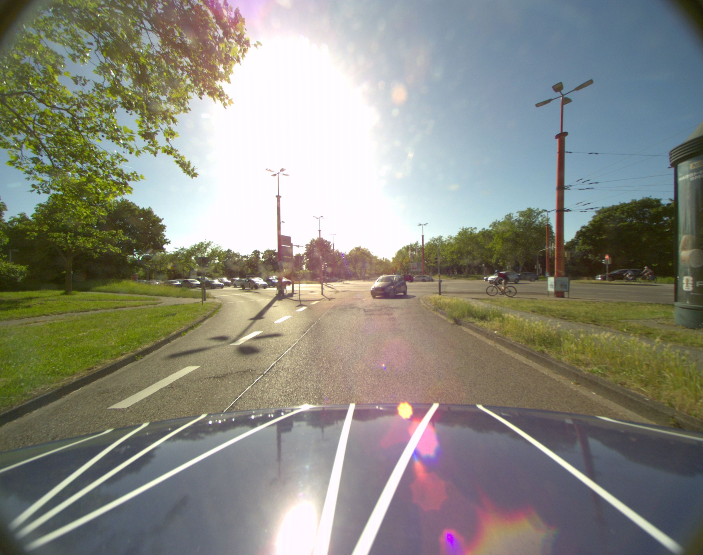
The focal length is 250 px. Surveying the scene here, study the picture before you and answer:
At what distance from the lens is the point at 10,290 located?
19.1 m

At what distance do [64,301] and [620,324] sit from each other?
2782 centimetres

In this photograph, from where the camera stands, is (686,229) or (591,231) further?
(591,231)

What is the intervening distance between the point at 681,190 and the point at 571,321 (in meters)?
3.93

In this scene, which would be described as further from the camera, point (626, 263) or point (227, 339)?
point (626, 263)

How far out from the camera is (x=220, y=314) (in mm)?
12420

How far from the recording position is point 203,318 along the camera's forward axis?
10.4m

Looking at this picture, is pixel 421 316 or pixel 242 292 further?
pixel 242 292

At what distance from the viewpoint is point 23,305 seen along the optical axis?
13197 mm

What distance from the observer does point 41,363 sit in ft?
16.1

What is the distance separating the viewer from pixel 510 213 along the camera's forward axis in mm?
63997

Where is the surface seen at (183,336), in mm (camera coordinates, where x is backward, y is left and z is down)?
(-7546, 5186, 1717)

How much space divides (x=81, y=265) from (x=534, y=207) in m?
83.5

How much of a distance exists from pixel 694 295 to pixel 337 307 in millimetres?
11907

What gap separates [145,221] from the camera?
35.5m

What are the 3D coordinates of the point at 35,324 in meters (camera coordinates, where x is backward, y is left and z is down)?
(-9.68, 12.46, 1.72)

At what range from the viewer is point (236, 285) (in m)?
42.6

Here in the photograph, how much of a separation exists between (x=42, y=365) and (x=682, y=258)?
13995 mm

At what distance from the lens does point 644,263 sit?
141 ft

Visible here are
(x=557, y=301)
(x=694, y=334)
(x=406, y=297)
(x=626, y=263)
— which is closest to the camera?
(x=694, y=334)

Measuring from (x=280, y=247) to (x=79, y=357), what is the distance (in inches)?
831

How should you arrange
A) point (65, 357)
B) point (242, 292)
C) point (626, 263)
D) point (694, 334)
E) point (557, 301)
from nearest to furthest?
1. point (65, 357)
2. point (694, 334)
3. point (557, 301)
4. point (242, 292)
5. point (626, 263)

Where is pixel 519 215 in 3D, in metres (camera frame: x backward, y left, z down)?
(-63.01, -42.56, -16.50)
